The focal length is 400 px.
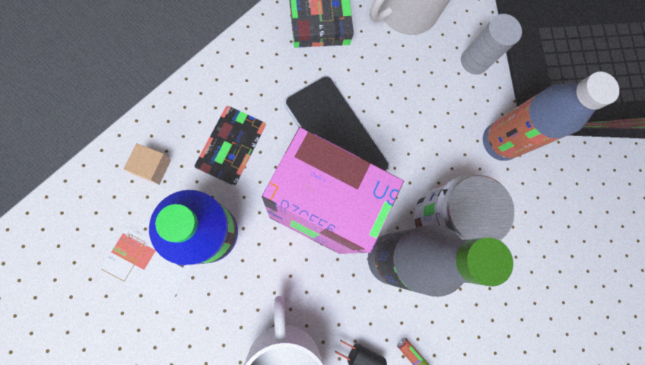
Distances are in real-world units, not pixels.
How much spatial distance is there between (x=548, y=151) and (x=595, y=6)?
0.22 meters

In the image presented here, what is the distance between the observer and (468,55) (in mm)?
512

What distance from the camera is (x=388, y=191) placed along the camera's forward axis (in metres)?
0.31

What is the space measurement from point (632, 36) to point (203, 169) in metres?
0.59

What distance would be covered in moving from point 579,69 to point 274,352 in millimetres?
522

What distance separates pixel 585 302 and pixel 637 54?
340 mm

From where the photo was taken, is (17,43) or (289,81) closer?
(289,81)

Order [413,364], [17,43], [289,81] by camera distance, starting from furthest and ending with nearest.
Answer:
1. [17,43]
2. [289,81]
3. [413,364]

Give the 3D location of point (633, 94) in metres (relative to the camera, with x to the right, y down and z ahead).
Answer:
(0.412, -0.116, 0.534)

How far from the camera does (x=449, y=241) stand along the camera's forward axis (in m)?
0.30

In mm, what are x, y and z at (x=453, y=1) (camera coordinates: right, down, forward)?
(178, -246, 548)

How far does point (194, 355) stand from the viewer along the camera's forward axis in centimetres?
43.9

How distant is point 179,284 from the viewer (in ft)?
1.48

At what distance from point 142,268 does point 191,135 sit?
0.16 m

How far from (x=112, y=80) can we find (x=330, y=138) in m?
1.22

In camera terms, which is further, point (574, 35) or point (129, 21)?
point (129, 21)

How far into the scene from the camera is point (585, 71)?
0.53 metres

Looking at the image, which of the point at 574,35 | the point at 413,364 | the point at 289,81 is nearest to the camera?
the point at 413,364

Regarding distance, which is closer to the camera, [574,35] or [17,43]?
[574,35]

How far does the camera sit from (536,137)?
0.42 metres

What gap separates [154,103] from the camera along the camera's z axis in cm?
48.4

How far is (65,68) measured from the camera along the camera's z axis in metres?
1.40

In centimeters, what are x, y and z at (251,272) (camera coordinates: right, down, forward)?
(-8.1, 10.3, 46.0)
